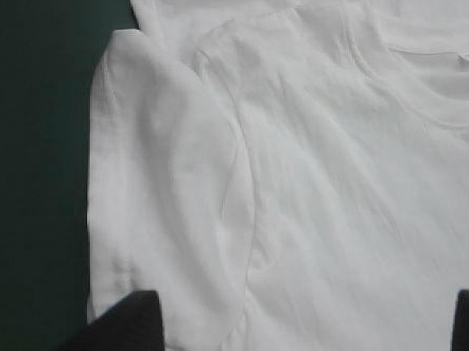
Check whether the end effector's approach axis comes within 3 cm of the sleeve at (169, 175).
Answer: No.
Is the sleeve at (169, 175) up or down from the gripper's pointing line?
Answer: Down.
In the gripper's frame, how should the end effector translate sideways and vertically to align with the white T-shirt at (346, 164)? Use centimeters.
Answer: 2.5 cm to the right, then 3.2 cm down.
